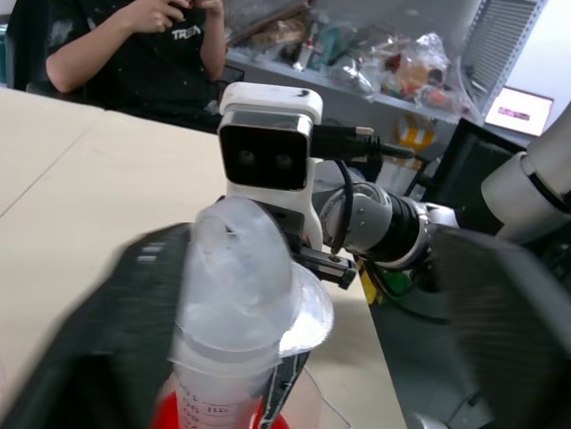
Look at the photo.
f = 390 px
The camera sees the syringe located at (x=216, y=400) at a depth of 5 in.
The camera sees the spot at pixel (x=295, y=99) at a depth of 7 in.
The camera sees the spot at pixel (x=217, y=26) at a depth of 39 in.
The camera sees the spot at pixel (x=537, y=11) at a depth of 50 in.
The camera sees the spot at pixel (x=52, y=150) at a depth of 20 in.
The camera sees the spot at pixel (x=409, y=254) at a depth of 14 in.
